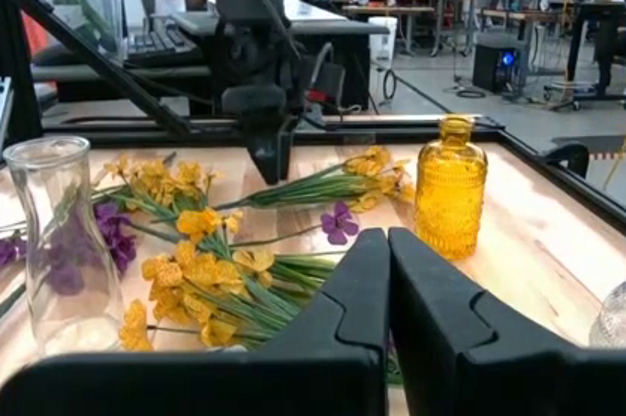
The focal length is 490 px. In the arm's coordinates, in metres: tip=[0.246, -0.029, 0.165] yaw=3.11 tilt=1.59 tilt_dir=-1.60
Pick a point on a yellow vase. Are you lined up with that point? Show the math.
Yellow vase: pixel (451, 159)
Spot straight below the gripper: below the image
Offset right in the image ≈ 0.098 m
Offset up in the image ≈ 0.328 m
Image right, in the arm's axes = (cos(yaw), sin(yaw)) = (cos(3.11), sin(3.11)) = (-1.000, 0.032)
Image up, in the arm's axes = (-sin(yaw), cos(yaw)) = (-0.032, -1.000)
Move = offset right × image right + offset up × image up = 0.098 × (-1.000, 0.032) + 0.328 × (-0.032, -1.000) = (-0.108, -0.325) m
New position = tip + move = (0.246, -0.029) + (-0.108, -0.325) = (0.138, -0.354) m
Distance to move = √((-0.108)² + (-0.325)²) = 0.342 m
Lined up (within 0.02 m)? 0.342 ≥ 0.02, so no
